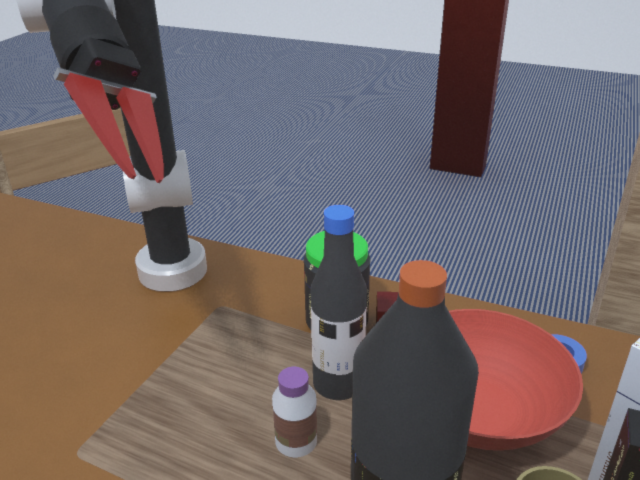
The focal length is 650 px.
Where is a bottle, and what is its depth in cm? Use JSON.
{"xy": [294, 413], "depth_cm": 64.0}
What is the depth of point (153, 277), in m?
0.902
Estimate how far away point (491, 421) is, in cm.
70.7
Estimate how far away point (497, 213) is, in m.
2.944
